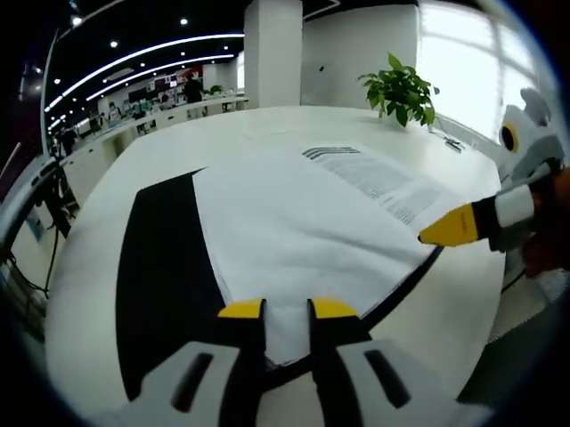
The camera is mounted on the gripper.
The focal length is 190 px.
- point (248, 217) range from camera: 193 mm
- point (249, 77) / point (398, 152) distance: 2869 mm
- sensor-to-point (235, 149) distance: 376 mm
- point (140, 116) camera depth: 3408 mm
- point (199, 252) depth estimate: 158 mm
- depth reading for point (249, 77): 2318 mm
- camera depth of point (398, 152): 399 mm
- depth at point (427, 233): 110 mm
